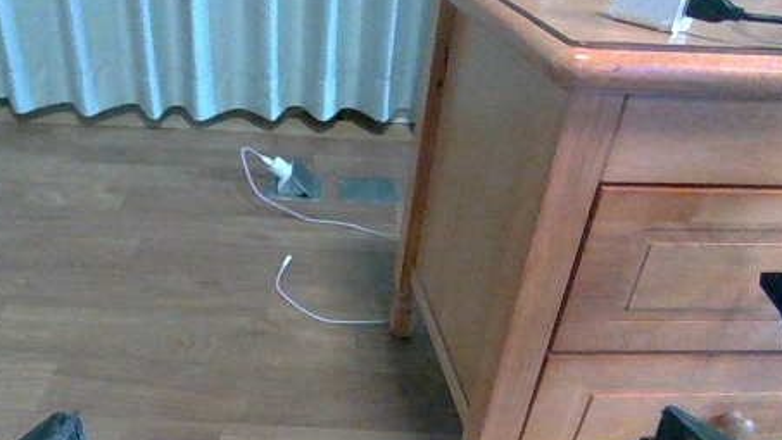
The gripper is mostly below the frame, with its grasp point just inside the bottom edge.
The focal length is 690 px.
The along-axis distance from the fingertips to the wooden nightstand works out to 0.375 meters.
The side of the gripper that the wooden nightstand is on is the right.
